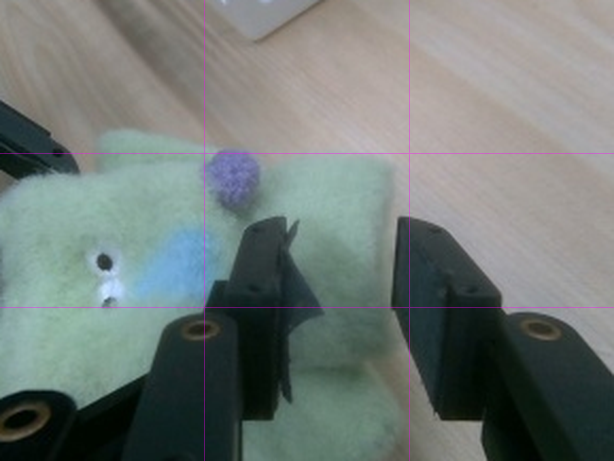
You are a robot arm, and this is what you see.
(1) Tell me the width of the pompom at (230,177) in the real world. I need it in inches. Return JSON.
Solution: {"answer_in": 0.4}
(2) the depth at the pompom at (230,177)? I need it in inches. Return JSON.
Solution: {"answer_in": 3.7}
